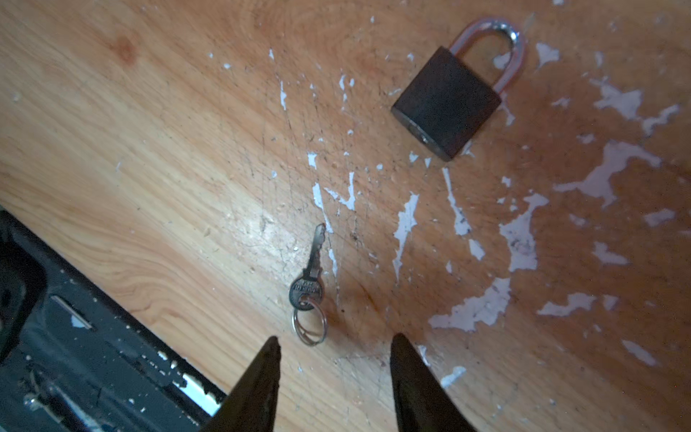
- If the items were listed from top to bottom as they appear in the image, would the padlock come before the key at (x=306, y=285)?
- yes
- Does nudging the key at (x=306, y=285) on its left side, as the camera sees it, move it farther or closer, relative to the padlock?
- closer
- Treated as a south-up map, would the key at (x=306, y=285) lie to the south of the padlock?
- no
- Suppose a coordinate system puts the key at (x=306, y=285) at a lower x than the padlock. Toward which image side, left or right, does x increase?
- right
